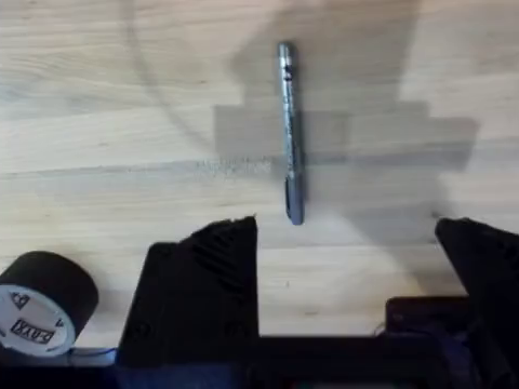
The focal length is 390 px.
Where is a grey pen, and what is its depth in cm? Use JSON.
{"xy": [287, 49], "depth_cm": 26.0}
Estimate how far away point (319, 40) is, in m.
0.26
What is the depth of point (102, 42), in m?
0.28
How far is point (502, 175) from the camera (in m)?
0.29
